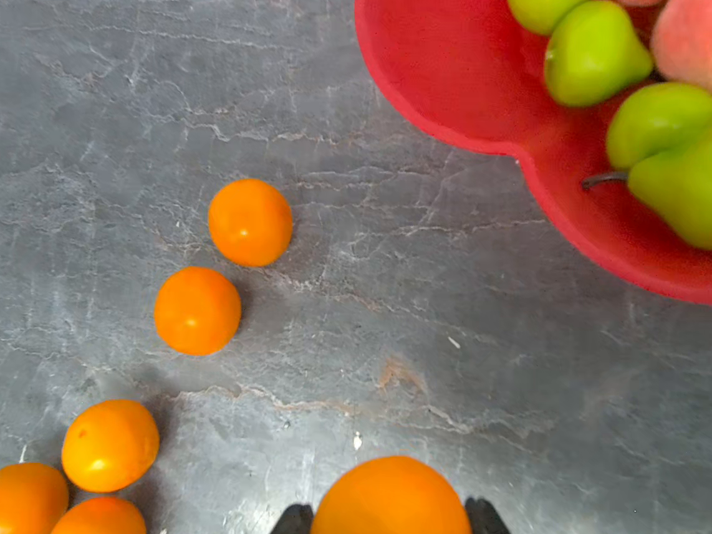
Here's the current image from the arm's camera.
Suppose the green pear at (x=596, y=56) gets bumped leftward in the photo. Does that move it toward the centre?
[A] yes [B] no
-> [A]
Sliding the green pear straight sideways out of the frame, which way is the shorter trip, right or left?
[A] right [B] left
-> [A]
